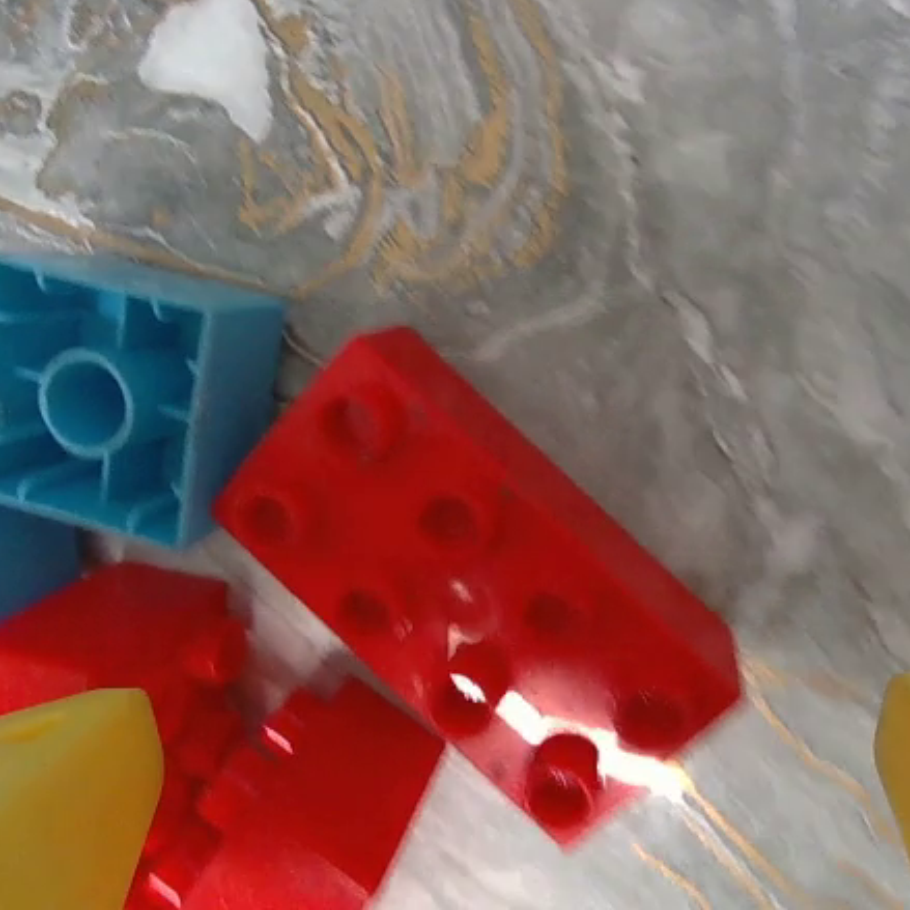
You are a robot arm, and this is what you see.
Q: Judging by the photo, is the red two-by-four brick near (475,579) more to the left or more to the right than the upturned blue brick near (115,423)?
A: right
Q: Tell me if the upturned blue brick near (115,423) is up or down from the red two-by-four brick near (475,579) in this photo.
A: up
